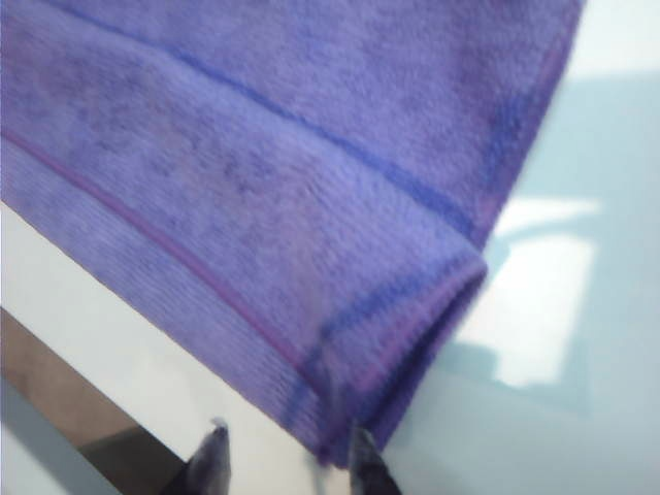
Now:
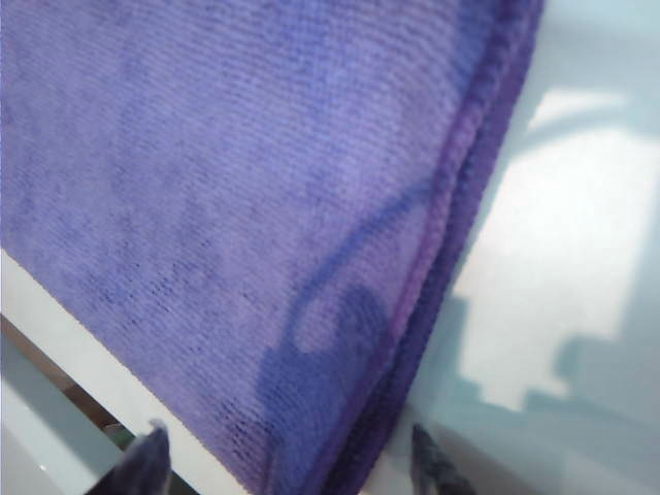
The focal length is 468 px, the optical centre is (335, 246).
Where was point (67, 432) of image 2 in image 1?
[25, 430]
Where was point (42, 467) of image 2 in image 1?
out of view
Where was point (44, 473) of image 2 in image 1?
out of view
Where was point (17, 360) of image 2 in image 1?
out of view
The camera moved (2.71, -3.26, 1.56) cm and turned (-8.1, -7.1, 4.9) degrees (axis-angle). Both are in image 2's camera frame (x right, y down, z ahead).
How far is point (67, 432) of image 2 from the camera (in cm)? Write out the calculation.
Same point in image 1: (25, 430)
Lens distortion: small
Corrected for the turn = (25, 430) rotated by (8.1, 7.1, -4.9) degrees = (126, 368)
Parallax in y = 368 - 432 = -64 px
Pixels from centre = 368 - 246 = 122 px
Depth = (focal length * move down - pixels from centre * move ahead) / parallax = (468 * (-3.26) - 122 * 1.56) / (-64) = (-1525.68 - 190.32) / (-64) = -1716 / (-64) = 26.8 cm
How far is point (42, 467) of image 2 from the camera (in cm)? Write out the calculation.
Same point in image 1: out of view, so can't triangulate
Estimated depth: about 27.7 cm
